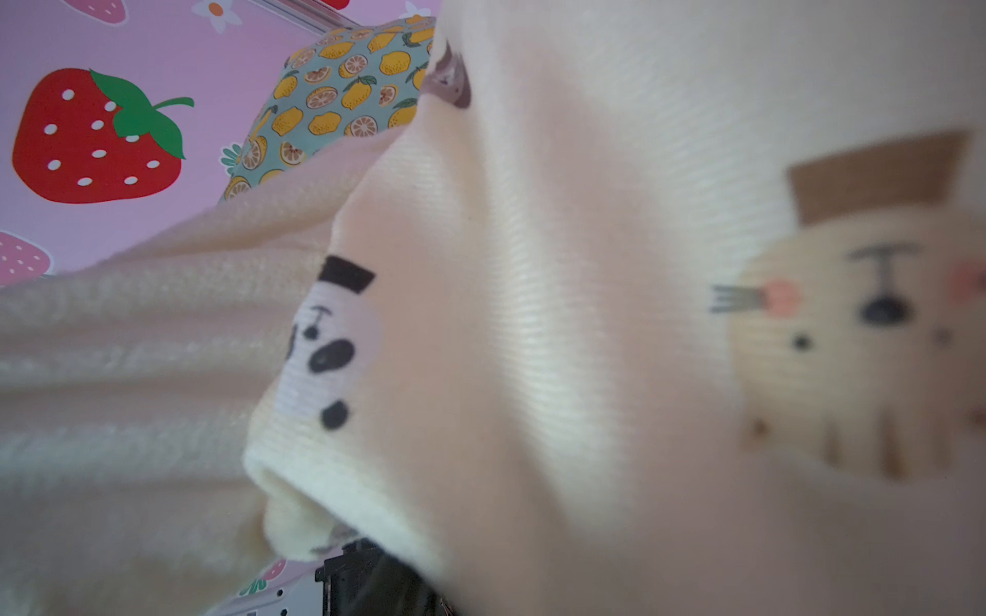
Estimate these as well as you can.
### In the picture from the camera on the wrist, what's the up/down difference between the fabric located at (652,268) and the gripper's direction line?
6.8 cm up

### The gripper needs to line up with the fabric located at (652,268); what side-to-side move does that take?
2.6 cm right

